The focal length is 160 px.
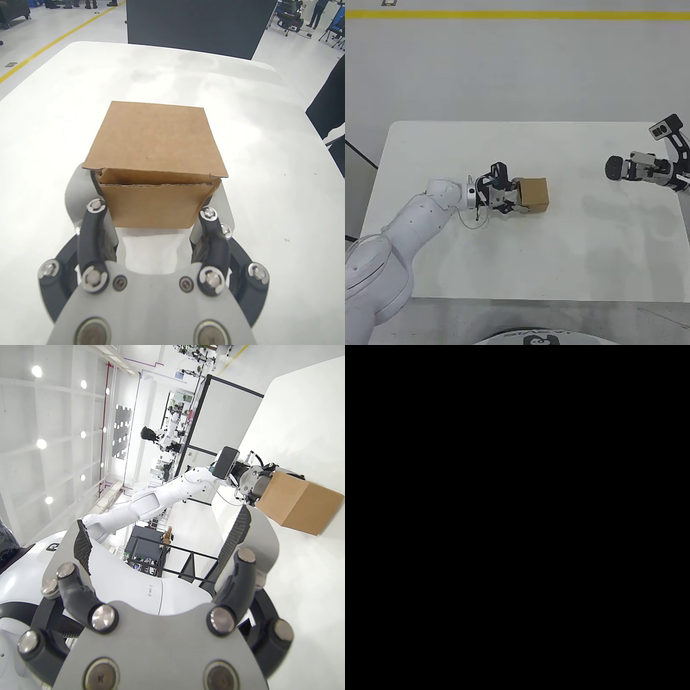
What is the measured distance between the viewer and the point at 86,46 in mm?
401

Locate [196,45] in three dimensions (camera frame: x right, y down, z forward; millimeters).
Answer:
(143, -727, 895)

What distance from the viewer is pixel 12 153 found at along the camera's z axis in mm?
184

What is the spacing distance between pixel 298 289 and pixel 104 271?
18.5 cm

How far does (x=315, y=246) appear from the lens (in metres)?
0.174

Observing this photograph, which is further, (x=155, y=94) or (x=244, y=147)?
(x=155, y=94)

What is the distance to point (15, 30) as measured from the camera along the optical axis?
7.425ft

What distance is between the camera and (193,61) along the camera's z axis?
41.0 centimetres

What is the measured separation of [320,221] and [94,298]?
25.0 centimetres

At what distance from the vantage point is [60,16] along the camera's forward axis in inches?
113.01

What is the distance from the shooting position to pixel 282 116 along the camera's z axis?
0.313m

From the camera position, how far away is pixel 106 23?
2.744 metres

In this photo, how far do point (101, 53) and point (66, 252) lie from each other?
492 mm

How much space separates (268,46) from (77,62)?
3957mm

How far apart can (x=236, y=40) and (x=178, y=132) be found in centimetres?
108.6

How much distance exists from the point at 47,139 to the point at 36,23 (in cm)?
447.6

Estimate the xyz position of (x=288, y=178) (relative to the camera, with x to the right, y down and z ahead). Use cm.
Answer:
(15.7, 0.8, 22.5)

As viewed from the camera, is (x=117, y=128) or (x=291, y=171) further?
(x=291, y=171)

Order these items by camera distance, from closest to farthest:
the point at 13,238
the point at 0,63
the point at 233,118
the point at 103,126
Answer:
the point at 103,126
the point at 13,238
the point at 233,118
the point at 0,63

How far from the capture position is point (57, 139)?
208mm

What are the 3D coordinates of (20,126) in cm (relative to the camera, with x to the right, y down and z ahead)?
(-24.0, -7.4, 21.3)

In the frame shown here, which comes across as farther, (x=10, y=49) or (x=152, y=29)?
(x=10, y=49)

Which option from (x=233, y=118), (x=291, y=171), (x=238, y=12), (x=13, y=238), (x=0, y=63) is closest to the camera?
(x=13, y=238)
